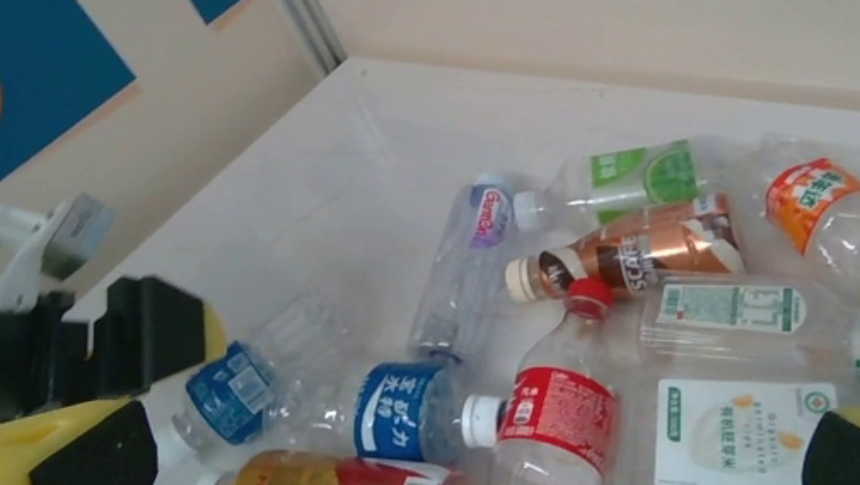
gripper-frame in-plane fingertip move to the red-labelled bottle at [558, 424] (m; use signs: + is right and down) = 0.044, 0.196
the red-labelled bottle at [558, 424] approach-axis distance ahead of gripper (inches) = 7.7
